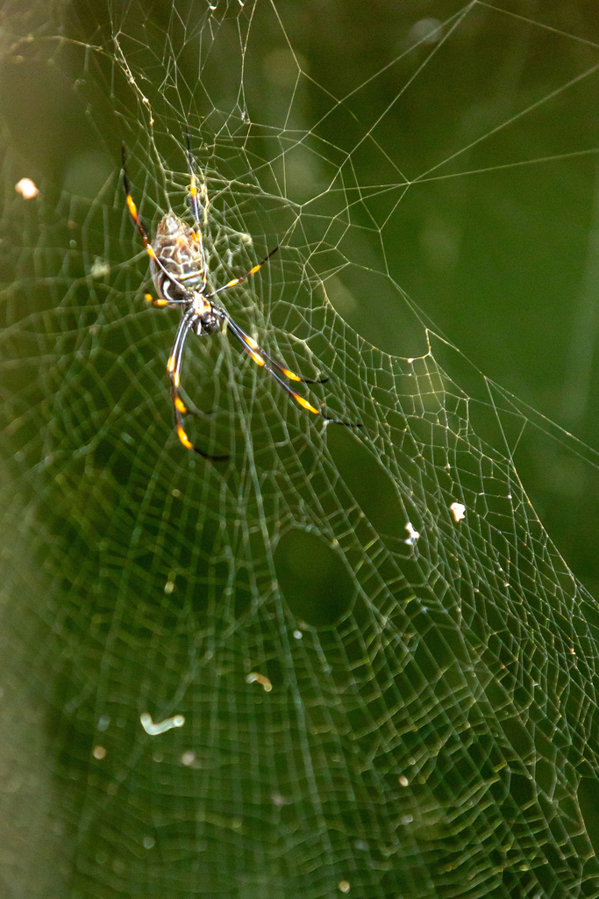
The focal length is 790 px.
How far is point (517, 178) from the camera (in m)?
0.154
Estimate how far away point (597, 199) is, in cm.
14.8
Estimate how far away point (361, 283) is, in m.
0.170
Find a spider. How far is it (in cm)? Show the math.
Pixel: (200, 302)
Edge pixels: (122, 146), (335, 423)
Size in pixels = √((335 - 122)² + (423 - 146)²) = 349 px
True size ≈ 8.5 cm
Depth = focal length · true size / size in pixels = 790 · 8.5 / 349 = 19.2 cm
